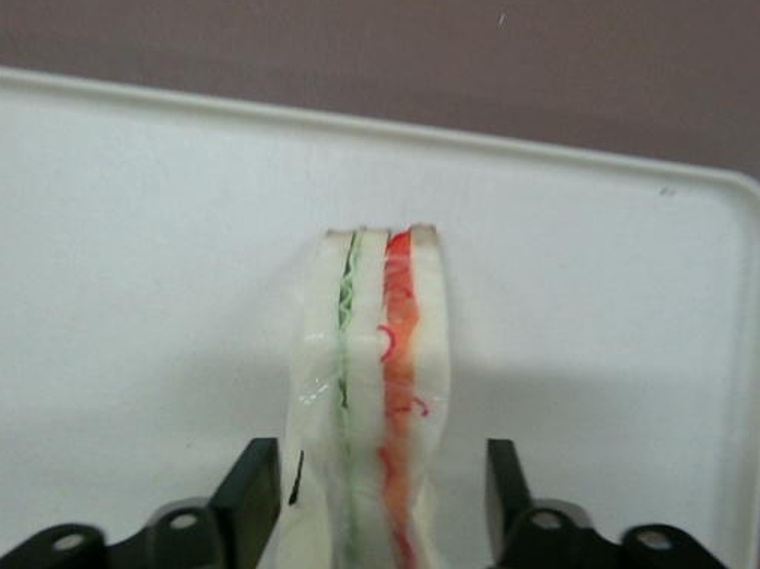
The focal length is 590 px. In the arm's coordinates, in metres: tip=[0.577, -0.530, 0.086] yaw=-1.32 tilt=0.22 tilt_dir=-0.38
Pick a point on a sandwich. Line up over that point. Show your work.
Sandwich: pixel (380, 390)
Going straight down, the gripper lands at: (385, 464)
Error right in the picture ≈ 0.001 m
Error up in the picture ≈ 0.018 m
Picture right, in the arm's axes = (cos(yaw), sin(yaw)) = (cos(-1.32), sin(-1.32)) = (0.248, -0.969)
Picture up, in the arm's axes = (-sin(yaw), cos(yaw)) = (0.969, 0.248)
Move = error right × picture right + error up × picture up = 0.001 × (0.248, -0.969) + 0.018 × (0.969, 0.248) = (0.018, 0.003) m
Goal = tip + move = (0.577, -0.530) + (0.018, 0.003) = (0.595, -0.527) m
Length of the move = √(0.018² + 0.003²) = 0.018 m
Lined up already (within 0.02 m)? 0.018 < 0.02, so yes
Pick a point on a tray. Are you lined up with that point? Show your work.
Tray: pixel (124, 241)
Going straight down, the gripper lands at: (385, 464)
Error right in the picture ≈ -0.096 m
Error up in the picture ≈ 0.069 m
Picture right, in the arm's axes = (cos(yaw), sin(yaw)) = (cos(-1.32), sin(-1.32)) = (0.248, -0.969)
Picture up, in the arm's axes = (-sin(yaw), cos(yaw)) = (0.969, 0.248)
Move = error right × picture right + error up × picture up = -0.096 × (0.248, -0.969) + 0.069 × (0.969, 0.248) = (0.043, 0.110) m
Goal = tip + move = (0.577, -0.530) + (0.043, 0.110) = (0.620, -0.420) m
Length of the move = √(0.043² + 0.110²) = 0.118 m
Lined up (within 0.02 m)? 0.118 ≥ 0.02, so no
